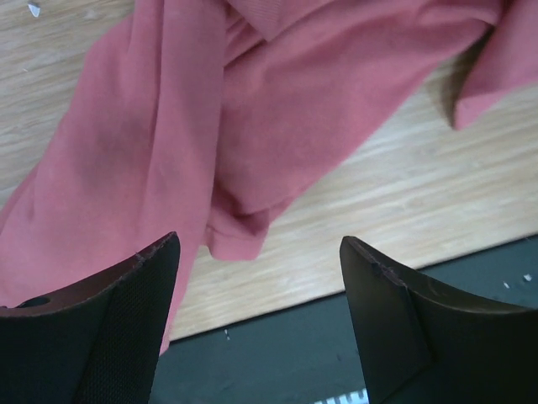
Operator: What is the current distance between the fingertips and the pink cloth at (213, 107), in millimeters? No need to be exact.
Robot: approx. 73 millimetres
